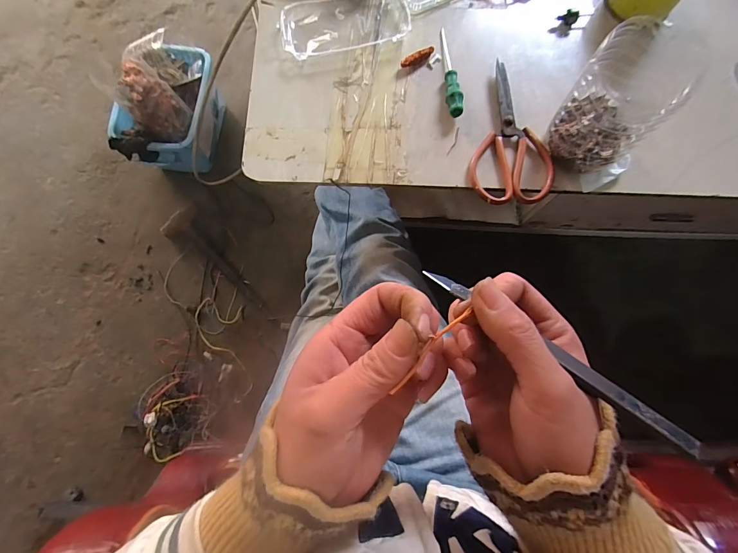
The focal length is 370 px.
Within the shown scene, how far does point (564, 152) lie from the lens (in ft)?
1.48

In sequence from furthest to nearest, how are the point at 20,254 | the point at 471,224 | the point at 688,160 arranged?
1. the point at 20,254
2. the point at 471,224
3. the point at 688,160

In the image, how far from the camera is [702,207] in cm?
68.5

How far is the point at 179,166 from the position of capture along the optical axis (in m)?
0.86

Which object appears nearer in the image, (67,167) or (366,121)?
(366,121)

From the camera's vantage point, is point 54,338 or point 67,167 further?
point 67,167

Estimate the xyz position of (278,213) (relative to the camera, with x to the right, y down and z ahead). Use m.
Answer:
(-0.230, -0.161, 0.933)

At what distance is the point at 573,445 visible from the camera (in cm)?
16.3

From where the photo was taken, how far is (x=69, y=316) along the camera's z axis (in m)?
0.88

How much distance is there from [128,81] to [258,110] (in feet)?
1.35

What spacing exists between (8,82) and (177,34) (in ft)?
1.57

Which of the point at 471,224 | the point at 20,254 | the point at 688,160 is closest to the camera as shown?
the point at 688,160

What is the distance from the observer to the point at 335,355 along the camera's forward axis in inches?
7.25

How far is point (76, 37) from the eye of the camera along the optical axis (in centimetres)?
103.3

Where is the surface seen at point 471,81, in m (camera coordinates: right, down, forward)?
(0.141, -0.268, 0.503)

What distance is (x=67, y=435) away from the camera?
0.83m

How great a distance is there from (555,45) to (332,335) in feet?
1.84

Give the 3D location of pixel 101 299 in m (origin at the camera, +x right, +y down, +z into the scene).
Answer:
(-0.656, 0.056, 0.899)

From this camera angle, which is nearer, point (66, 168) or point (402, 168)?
point (402, 168)

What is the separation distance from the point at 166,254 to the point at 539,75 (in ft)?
2.87

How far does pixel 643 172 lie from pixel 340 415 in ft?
1.73

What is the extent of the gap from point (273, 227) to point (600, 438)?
860mm

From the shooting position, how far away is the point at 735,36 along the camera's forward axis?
49.9cm
